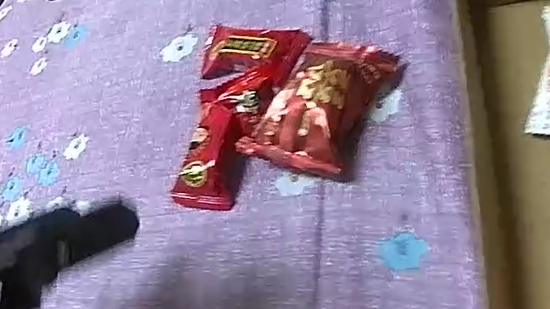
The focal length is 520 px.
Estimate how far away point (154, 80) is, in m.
0.313
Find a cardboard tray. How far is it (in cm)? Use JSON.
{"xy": [523, 266], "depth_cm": 19.2}
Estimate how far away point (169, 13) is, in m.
0.340
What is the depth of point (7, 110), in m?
0.365
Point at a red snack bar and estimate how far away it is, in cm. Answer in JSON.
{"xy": [231, 48], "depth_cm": 27.7}
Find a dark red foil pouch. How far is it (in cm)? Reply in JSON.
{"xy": [311, 121], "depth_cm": 23.1}
